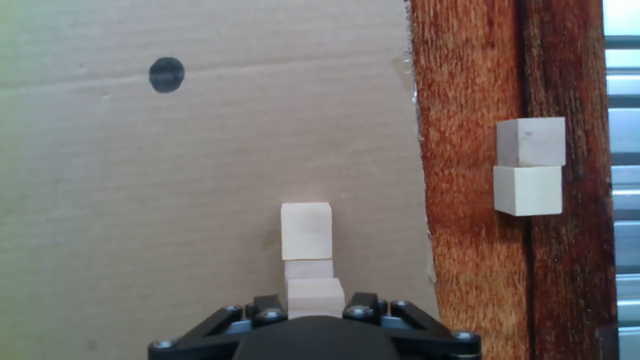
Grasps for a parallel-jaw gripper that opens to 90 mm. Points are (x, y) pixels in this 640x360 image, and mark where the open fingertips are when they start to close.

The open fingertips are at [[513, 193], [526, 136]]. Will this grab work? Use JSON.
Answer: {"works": false, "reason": "too_narrow"}

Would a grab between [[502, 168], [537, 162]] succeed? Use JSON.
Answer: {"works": false, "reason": "too_narrow"}

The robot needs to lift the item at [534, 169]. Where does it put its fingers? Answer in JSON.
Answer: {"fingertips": [[504, 225], [535, 103]]}

